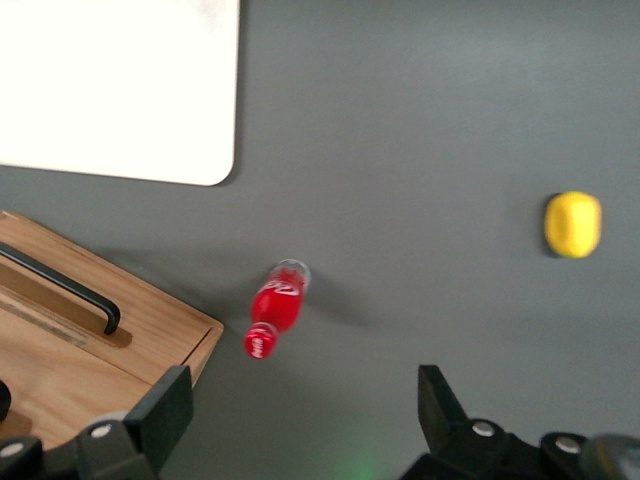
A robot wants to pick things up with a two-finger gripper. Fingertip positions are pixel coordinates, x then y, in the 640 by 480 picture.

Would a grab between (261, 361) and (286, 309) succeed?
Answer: Yes

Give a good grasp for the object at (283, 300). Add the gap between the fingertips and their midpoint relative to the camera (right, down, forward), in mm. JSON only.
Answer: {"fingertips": [[230, 328], [299, 331]], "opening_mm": 69, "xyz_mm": [-59, 89, 383]}

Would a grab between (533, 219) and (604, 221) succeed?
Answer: Yes

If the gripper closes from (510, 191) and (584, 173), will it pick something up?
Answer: No

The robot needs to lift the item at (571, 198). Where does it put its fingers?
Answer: [[564, 258], [576, 187]]

